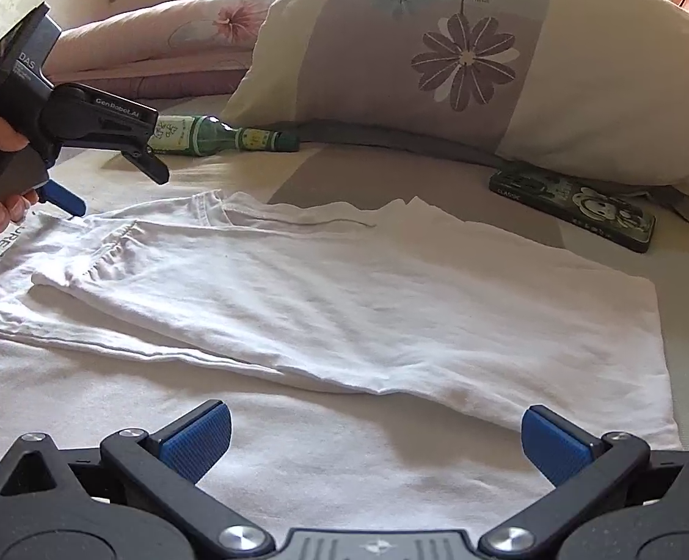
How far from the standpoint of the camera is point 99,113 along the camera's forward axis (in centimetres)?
26.8

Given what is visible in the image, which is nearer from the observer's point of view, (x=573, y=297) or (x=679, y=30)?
(x=573, y=297)

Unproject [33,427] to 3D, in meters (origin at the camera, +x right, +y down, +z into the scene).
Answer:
(-0.157, 0.070, 0.179)

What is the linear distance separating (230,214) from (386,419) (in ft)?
0.750

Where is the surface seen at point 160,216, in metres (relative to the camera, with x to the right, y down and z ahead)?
(-0.158, -0.055, 0.366)

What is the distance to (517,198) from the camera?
0.389 metres

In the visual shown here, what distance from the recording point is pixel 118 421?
0.187 metres

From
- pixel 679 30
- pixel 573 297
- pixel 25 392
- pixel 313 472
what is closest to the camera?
pixel 313 472

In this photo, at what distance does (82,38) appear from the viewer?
786 millimetres

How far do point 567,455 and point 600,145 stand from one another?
39.5 centimetres

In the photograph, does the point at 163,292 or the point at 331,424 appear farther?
the point at 163,292

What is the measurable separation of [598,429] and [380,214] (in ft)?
0.740

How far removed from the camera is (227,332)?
228 millimetres

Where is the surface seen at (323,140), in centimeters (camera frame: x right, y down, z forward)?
(-2.6, -16.1, 51.0)

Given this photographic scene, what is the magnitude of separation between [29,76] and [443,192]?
1.146ft

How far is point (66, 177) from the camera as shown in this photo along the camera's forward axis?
0.469 m

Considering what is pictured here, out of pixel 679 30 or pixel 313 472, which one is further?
pixel 679 30

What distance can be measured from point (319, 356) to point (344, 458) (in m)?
0.057

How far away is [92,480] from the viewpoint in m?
0.074

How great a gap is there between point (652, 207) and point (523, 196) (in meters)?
0.161

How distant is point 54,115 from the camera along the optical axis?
9.95 inches

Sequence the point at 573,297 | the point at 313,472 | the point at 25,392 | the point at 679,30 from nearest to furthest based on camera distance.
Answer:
the point at 313,472 → the point at 25,392 → the point at 573,297 → the point at 679,30

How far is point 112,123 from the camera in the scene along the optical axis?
0.919 ft
